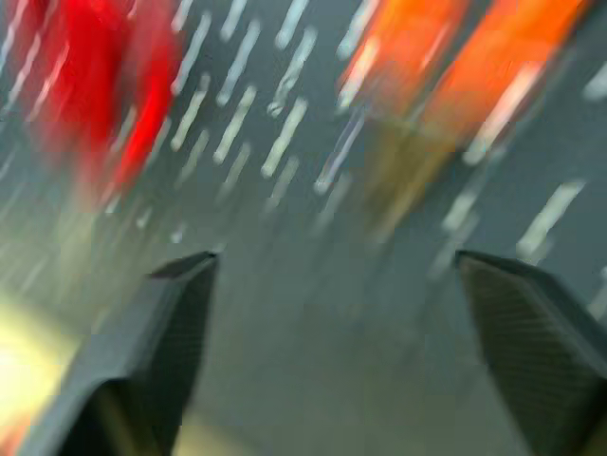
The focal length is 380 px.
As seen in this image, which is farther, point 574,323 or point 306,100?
point 306,100

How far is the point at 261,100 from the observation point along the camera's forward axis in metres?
0.141

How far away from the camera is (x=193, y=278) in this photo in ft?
0.259

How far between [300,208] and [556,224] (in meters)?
0.083

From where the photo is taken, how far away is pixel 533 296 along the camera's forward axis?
0.070 meters

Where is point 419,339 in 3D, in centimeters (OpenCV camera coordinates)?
(4.4, 4.1, 13.6)

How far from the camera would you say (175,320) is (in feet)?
0.224

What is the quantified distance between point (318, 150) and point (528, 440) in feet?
0.332

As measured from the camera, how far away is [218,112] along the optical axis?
150mm

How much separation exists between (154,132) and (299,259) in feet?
0.257

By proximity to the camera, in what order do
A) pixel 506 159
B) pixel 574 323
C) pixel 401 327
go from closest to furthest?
pixel 574 323 < pixel 506 159 < pixel 401 327

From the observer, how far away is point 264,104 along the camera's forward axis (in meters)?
0.141

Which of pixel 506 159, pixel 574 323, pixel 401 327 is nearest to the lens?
pixel 574 323

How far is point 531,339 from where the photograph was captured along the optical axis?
69 mm

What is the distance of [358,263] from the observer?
0.138 meters

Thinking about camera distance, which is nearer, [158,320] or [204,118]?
[158,320]

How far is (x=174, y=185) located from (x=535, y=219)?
0.140 meters

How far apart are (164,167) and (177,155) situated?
0.033ft

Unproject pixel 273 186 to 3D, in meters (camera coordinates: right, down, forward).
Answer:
(-0.010, -0.016, 0.147)

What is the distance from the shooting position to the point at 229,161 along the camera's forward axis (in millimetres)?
152

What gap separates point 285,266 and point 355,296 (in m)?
0.030

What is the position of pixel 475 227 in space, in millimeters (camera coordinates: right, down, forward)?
(56, 0, 119)

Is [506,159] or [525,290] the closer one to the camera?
[525,290]
